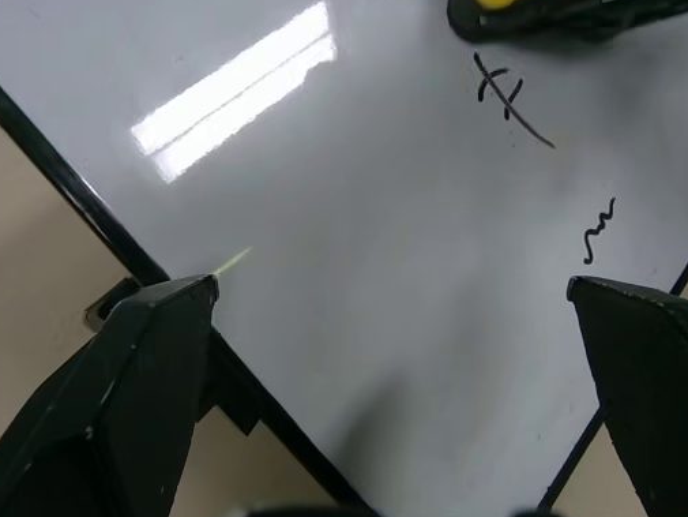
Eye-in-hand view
Comparing the surface at (x=91, y=41) with the surface at (x=469, y=315), the nearer to the camera is the surface at (x=91, y=41).
Seen from the camera, of the cross-like stroke located at (x=511, y=98) and the surface at (x=130, y=375) the further one is the cross-like stroke located at (x=511, y=98).
Relative to the camera, the wavy squiggle located at (x=598, y=228) sits at a depth of 18.2 centimetres.
In camera coordinates, the surface at (x=273, y=133) has a depth of 13.2 centimetres.
From the lens, the surface at (x=642, y=172) is about 19.5 centimetres away.
From the viewpoint of this photo, the surface at (x=331, y=364) is 13.2 centimetres away.
From the cross-like stroke located at (x=511, y=98) to the wavy squiggle located at (x=598, y=228) it is 5.4 centimetres.
